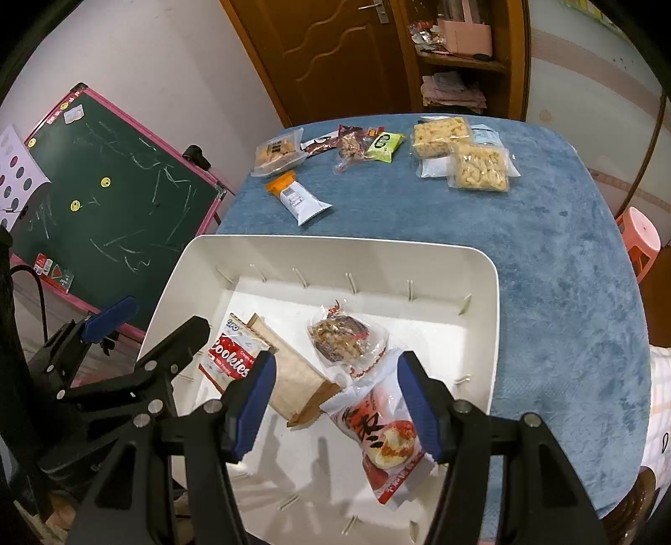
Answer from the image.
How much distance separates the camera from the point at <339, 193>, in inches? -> 14.2 inches
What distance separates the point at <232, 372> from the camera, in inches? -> 9.5 inches
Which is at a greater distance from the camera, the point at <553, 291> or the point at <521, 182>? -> the point at <521, 182>
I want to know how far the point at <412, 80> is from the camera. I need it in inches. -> 40.5 inches
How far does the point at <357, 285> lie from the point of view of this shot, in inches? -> 10.4 inches
